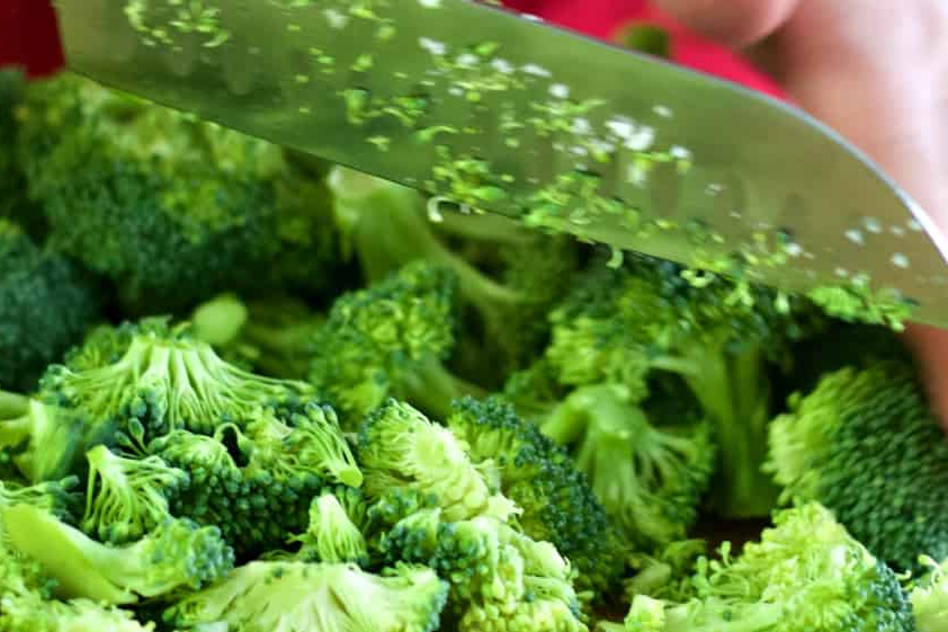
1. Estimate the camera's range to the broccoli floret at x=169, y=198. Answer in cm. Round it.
42
